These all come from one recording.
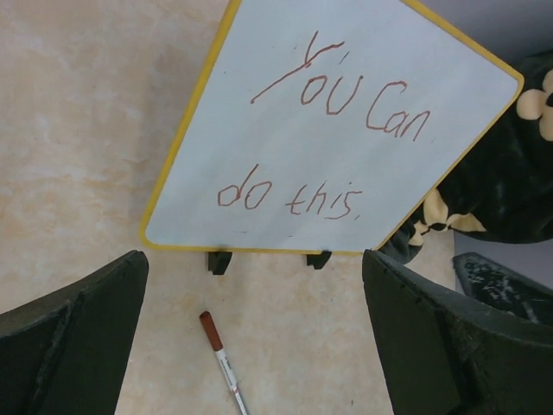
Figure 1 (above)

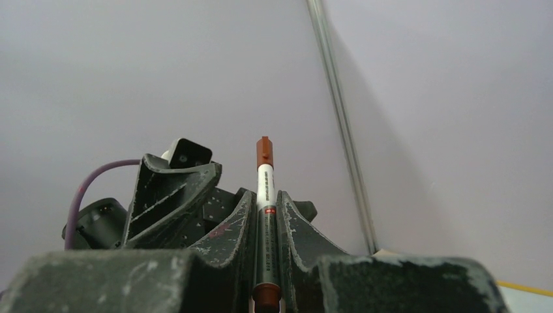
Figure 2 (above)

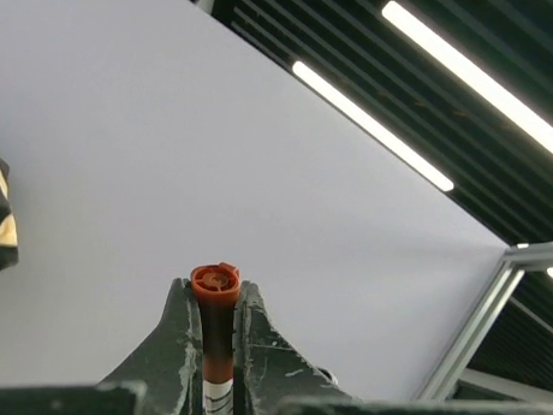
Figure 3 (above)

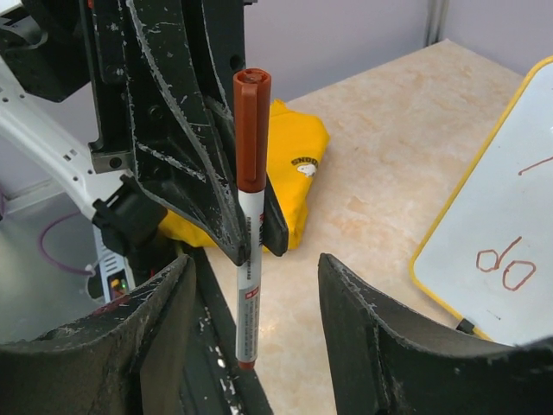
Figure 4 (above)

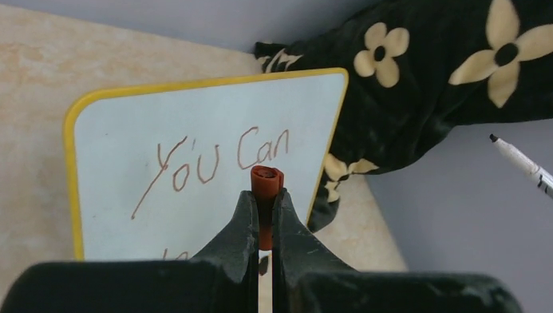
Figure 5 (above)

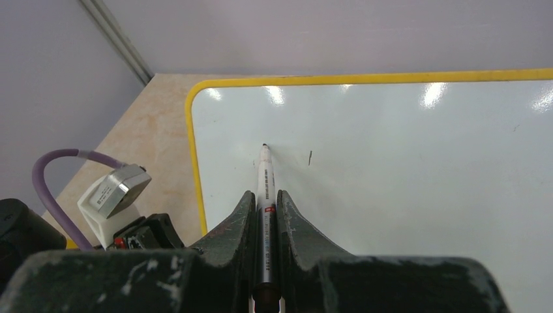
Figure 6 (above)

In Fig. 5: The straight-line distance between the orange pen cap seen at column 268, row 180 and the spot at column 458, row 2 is 21.1 inches.
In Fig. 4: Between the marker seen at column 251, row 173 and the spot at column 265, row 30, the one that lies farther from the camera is the spot at column 265, row 30.
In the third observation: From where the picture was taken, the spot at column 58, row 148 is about 29.9 inches away.
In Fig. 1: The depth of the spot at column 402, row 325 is 4.2 inches.
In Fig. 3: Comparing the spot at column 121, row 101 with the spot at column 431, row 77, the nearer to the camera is the spot at column 121, row 101.
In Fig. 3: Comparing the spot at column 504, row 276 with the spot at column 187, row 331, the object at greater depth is the spot at column 504, row 276.
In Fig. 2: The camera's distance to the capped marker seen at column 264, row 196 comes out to 5.4 inches.
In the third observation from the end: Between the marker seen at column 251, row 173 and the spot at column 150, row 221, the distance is 15.1 inches.
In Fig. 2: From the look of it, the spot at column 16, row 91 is 22.7 inches from the camera.
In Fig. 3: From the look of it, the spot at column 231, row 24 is 124.2 inches from the camera.
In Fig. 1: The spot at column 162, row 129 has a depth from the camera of 16.0 inches.
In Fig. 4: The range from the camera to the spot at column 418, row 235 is 21.1 inches.
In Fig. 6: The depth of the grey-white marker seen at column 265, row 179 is 5.9 inches.
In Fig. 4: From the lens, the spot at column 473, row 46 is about 33.1 inches away.
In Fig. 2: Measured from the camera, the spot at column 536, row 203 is 23.0 inches away.
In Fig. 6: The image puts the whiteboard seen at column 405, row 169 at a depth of 7.3 inches.
